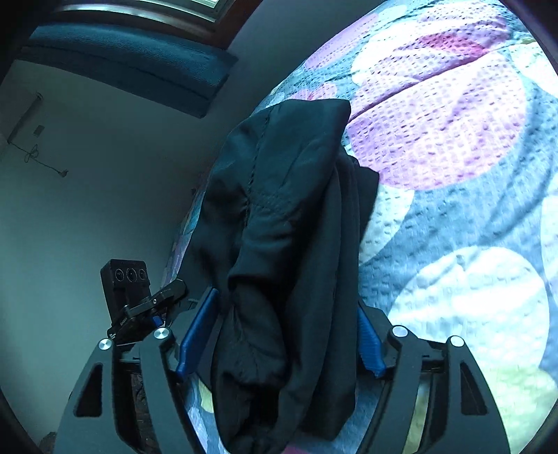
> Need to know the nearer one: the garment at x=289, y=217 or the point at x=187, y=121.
the garment at x=289, y=217
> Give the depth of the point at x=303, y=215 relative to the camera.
9.7 cm
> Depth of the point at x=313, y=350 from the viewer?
8.1 cm
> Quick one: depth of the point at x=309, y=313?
8.6 cm
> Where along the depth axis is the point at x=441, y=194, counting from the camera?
9.9 cm
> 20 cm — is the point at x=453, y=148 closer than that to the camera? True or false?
true
